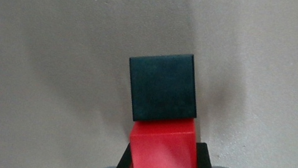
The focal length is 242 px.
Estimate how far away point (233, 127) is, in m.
0.164
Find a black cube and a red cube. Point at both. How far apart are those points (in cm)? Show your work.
Black cube: pixel (162, 87), depth ≈ 12.5 cm
Red cube: pixel (163, 157), depth ≈ 12.3 cm
Difference across the image ≈ 3.6 cm
Depth difference = 12.5 - 12.3 = 0.2 cm
Straight-line distance = √(difference across the image² + depth difference²) = √(3.6² + 0.2²) = 3.6 cm
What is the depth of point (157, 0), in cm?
15.8
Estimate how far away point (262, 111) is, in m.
0.162
